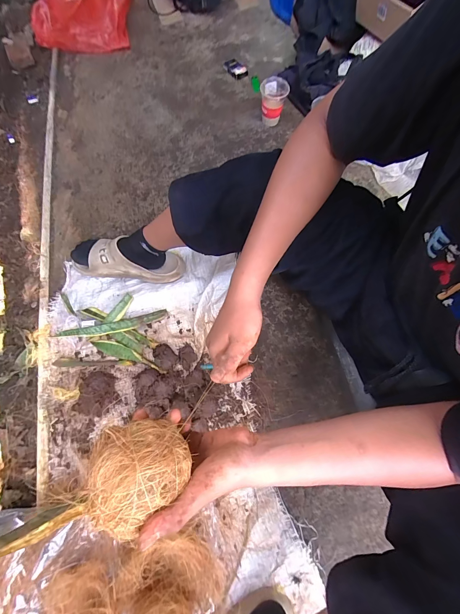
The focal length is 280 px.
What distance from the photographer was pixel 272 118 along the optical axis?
101.9 centimetres

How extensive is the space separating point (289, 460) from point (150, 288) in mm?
575

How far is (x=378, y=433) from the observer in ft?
1.021

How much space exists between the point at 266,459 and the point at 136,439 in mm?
127

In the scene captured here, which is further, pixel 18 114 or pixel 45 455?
pixel 18 114

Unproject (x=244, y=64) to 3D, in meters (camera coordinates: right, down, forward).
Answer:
(0.062, -1.035, 1.212)

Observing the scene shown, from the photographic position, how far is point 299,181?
13.86 inches

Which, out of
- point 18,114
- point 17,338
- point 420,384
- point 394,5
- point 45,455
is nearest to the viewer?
point 420,384

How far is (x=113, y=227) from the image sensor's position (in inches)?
32.95

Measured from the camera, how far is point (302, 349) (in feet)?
2.318

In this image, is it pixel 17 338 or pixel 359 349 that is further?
pixel 17 338

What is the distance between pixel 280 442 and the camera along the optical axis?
0.301m

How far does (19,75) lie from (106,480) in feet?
4.625

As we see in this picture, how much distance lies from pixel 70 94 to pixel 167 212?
82.7 cm

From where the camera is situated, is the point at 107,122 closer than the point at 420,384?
No

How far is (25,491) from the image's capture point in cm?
60.1

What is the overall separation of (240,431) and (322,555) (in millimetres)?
448

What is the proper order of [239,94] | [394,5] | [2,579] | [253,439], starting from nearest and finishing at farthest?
[253,439], [2,579], [394,5], [239,94]

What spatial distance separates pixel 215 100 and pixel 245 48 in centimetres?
42.5

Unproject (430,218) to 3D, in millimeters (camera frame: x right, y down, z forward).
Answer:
(202, -90, 286)

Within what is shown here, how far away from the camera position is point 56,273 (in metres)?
0.799

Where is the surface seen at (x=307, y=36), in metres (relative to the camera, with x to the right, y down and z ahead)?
(0.308, -1.070, 1.122)

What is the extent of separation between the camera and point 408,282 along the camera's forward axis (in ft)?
1.212
